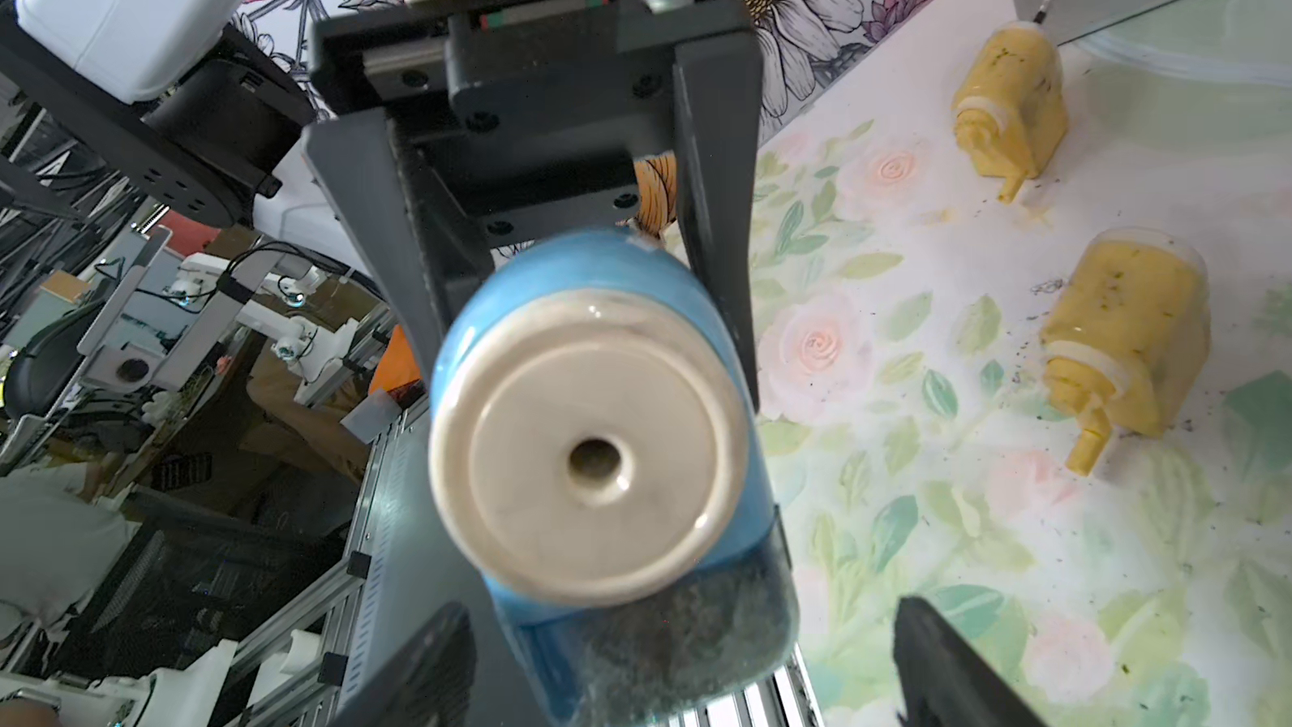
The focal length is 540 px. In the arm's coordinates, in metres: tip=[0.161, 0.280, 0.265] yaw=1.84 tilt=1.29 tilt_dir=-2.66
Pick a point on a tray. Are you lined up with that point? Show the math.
Tray: at (676, 637)
Going straight down, the gripper lands at: (732, 645)
Error right in the picture ≈ -0.009 m
Error up in the picture ≈ 0.001 m
Picture right, in the arm's axes = (cos(yaw), sin(yaw)) = (cos(1.84), sin(1.84)) = (-0.266, 0.964)
Picture up, in the arm's axes = (-sin(yaw), cos(yaw)) = (-0.964, -0.266)
Move = error right × picture right + error up × picture up = -0.009 × (-0.266, 0.964) + 0.001 × (-0.964, -0.266) = (0.001, -0.009) m
Target = tip + move = (0.161, 0.280) + (0.001, -0.009) = (0.162, 0.271) m
Distance to move = √(0.001² + (-0.009)²) = 0.009 m
Lined up (within 0.02 m)? 0.009 < 0.02, so yes
